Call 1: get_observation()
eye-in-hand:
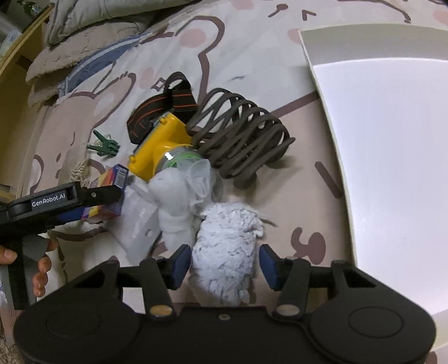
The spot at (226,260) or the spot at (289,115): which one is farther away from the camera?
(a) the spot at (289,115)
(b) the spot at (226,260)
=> a
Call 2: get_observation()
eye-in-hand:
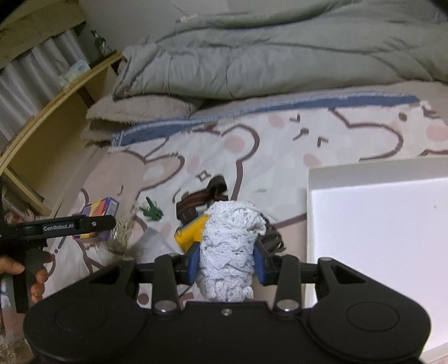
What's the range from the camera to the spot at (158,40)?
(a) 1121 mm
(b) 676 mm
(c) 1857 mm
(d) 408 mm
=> b
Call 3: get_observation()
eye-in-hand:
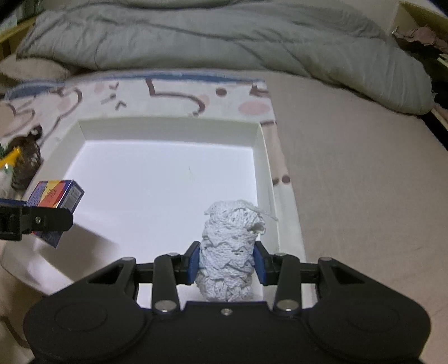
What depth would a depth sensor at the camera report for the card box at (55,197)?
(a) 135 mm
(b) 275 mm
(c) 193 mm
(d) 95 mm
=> a
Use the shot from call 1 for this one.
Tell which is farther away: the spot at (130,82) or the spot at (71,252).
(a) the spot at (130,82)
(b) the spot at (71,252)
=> a
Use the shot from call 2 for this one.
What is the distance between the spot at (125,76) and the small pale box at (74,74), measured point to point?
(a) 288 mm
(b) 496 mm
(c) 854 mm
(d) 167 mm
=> b
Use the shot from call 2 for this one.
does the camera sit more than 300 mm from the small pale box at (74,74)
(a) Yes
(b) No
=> a
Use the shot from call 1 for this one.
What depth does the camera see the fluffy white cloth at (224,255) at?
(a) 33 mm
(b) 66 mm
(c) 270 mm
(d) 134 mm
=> d
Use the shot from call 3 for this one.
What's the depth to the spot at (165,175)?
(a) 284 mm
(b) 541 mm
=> a
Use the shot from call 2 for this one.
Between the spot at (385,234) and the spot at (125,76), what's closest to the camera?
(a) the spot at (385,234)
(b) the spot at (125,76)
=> a
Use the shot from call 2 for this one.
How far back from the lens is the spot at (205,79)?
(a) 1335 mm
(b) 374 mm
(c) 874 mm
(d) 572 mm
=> d
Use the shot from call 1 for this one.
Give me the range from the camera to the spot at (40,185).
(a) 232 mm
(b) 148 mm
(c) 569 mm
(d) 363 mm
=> d
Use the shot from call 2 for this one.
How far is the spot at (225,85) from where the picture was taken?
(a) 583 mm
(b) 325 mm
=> a
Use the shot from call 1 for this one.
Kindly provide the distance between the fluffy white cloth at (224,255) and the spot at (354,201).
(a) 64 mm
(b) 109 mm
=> b
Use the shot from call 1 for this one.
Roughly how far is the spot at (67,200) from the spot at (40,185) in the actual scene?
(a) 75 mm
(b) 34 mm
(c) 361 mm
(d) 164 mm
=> c
